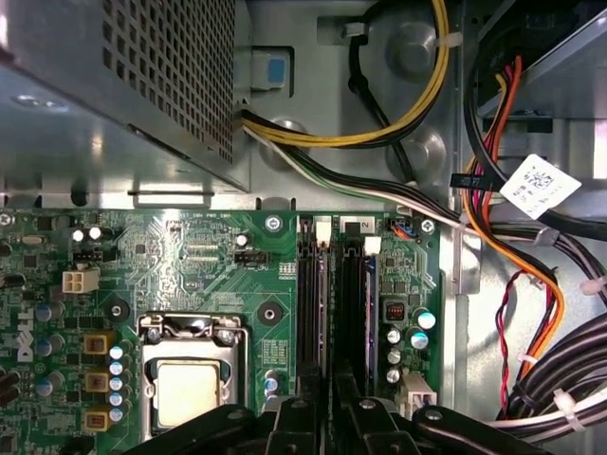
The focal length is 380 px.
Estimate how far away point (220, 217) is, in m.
0.181
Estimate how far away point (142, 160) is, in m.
0.099
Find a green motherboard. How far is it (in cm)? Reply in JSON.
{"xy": [91, 280], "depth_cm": 17.7}
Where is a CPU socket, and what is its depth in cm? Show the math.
Pixel: (194, 354)
Edge pixels: (141, 376), (248, 373)
Apparent size = sqrt((248 - 141)^2 + (376 - 373)^2) = 107 px
Actual size: about 5.0 cm
Depth = focal length * actual size / apparent size = 380 * 5.0 / 107 = 17.8 cm
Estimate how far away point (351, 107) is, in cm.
18.8
